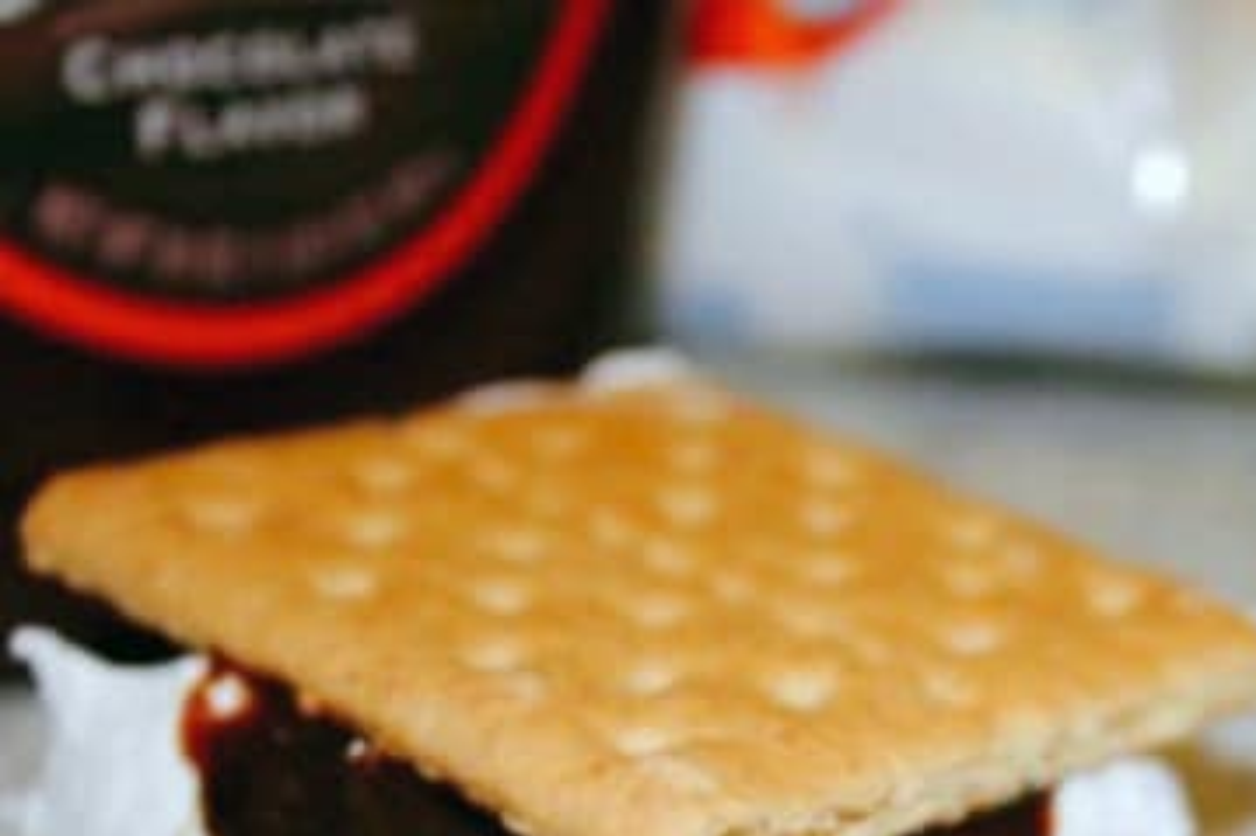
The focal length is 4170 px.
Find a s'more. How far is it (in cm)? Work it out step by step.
Location: (624, 778)
Opposite edges: (57, 725), (1191, 830)
Size in pixels = √((1191 − 57)² + (830 − 725)²) = 1139 px
Real size ≈ 7.2 cm
Depth = focal length × real size ÷ size in pixels = 4170 × 7.2 ÷ 1139 = 26.4 cm
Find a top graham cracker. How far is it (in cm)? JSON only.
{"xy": [662, 620], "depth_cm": 27.2}
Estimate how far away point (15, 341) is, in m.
0.297
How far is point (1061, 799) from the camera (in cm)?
27.2
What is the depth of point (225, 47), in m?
0.303
